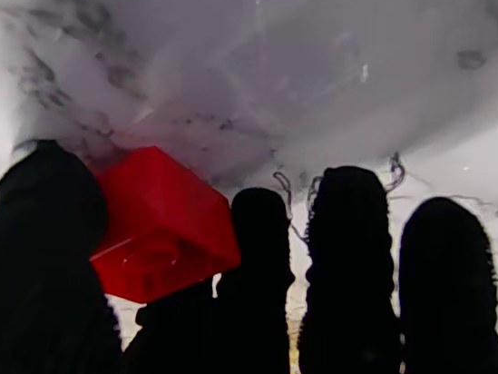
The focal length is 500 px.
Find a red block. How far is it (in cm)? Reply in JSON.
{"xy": [162, 226], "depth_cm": 9.9}
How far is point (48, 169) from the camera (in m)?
0.090
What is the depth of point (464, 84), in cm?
11.2
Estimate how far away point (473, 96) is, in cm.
11.7
